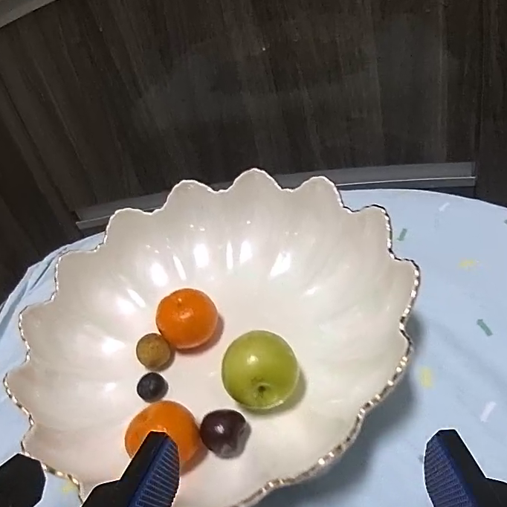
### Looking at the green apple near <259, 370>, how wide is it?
Roughly 0.048 meters.

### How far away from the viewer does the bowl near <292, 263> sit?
Depth: 0.362 meters.

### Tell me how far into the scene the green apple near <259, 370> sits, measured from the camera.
Looks like 0.270 meters.

